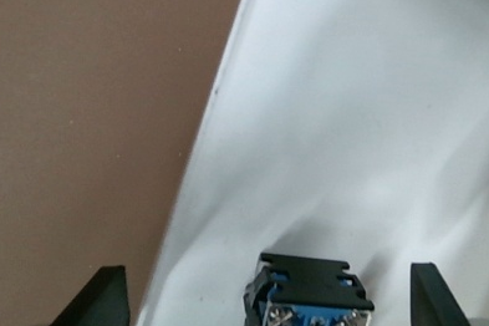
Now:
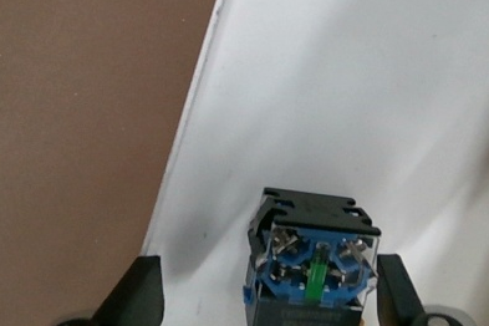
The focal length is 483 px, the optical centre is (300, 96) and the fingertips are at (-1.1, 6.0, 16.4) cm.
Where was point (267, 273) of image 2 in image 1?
out of view
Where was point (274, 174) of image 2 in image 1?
[271, 235]
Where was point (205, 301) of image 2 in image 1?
out of view
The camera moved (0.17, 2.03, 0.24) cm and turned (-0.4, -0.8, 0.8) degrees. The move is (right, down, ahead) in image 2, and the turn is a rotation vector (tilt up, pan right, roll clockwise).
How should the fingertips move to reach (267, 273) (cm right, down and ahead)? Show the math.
Same point in image 1: out of view, so can't triangulate
Depth ≈ 13.7 cm
Right of the camera = (x - centre x) × depth / focal length = (267 - 300) × 13.7 / 483 = -0.9 cm
Down from the camera = (y - centre y) × depth / focal length = (273 - 96) × 13.7 / 483 = 5.0 cm
From the fingertips = (right, down, depth) - fingertips = (-0.9, 5.0, 13.7) - (-1.1, 6.0, 16.4) = (0.2, -1.0, -2.7) cm
Would the fingertips close on that exact spot? maybe
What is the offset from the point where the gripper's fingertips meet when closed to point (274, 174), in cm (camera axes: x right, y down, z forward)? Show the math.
Same point in image 1: (271, 235)
Lens distortion: small
Without the rotation = (271, 235) rotated by (0.4, 0.8, -0.8) degrees = (280, 232)
Disparity in y = 232 - 174 = 58 px
Pixels from centre = 232 - 96 = 136 px
Depth = (focal length × move down - pixels from centre × move ahead) / disparity = (483 × 2.03 - 136 × 0.24) / 58 = (980.49 - 32.64) / 58 = 947.85 / 58 = 16.3 cm
Right of the camera = (x - centre x) × depth / focal length = (274 - 300) × 16.3 / 483 = -0.9 cm
Down from the camera = (y - centre y) × depth / focal length = (174 - 96) × 16.3 / 483 = 2.6 cm
From the fingertips = (right, down, depth) - fingertips = (-0.9, 2.6, 16.3) - (-1.1, 6.0, 16.4) = (0.2, -3.4, -0.1) cm
Would the fingertips close on that exact spot? no
